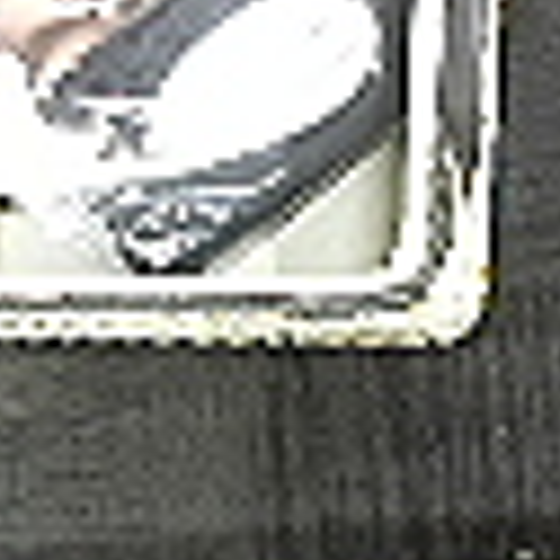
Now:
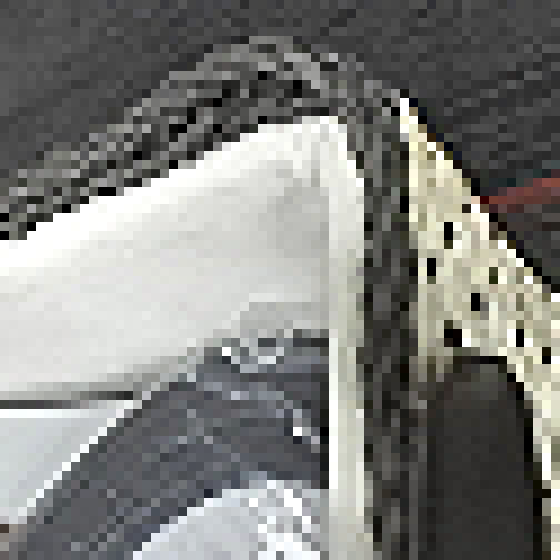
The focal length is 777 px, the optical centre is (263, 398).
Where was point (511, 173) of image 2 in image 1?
out of view
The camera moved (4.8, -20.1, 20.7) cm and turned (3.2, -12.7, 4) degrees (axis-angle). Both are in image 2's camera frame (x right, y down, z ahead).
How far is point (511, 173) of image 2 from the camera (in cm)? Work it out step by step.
Match in image 1: out of view, so can't triangulate
Depth ≈ 32.9 cm
